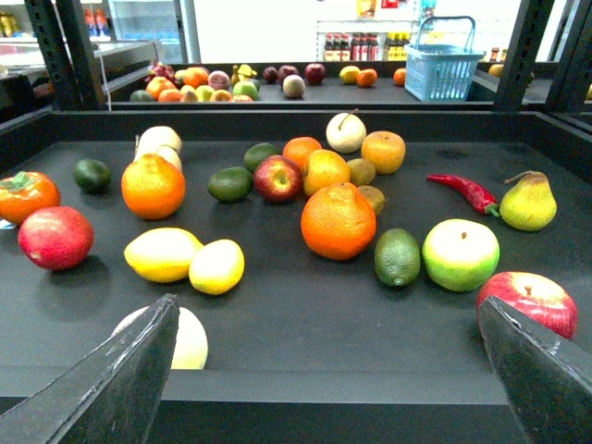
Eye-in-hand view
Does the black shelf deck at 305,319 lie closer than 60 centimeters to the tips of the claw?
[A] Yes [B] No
[A]
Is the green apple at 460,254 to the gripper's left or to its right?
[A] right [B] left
[A]
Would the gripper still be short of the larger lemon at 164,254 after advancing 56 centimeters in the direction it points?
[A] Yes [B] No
[B]
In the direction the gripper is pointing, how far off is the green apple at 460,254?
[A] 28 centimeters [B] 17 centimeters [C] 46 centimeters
[A]
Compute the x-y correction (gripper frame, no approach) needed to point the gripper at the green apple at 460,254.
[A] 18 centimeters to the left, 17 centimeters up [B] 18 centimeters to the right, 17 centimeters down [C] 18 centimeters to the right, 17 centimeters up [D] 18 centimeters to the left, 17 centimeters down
[B]
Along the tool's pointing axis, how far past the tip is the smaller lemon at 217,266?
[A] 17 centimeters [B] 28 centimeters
[B]
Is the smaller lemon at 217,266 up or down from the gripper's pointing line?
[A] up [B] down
[B]
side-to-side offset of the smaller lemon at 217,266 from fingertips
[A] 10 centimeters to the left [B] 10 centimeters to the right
[A]
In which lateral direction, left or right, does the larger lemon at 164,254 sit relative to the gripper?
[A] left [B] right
[A]
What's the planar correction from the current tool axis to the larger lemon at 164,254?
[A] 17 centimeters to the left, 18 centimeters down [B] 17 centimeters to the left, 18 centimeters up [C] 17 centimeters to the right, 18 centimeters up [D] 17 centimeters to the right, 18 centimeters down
[A]
